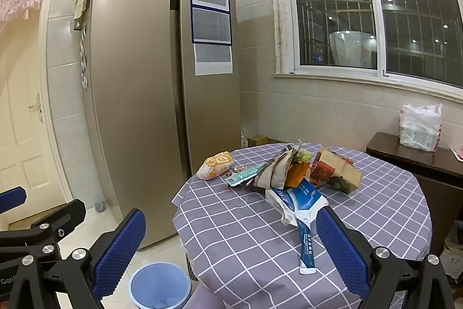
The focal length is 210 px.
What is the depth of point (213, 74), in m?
1.18
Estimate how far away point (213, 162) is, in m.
0.46
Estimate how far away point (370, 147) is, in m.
0.82
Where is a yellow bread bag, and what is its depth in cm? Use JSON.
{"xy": [216, 164], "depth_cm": 47.1}
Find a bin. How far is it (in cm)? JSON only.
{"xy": [160, 291], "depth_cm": 76.2}
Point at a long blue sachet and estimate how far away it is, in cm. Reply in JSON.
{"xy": [307, 245], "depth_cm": 25.3}
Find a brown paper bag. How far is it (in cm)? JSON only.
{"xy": [337, 169], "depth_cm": 36.6}
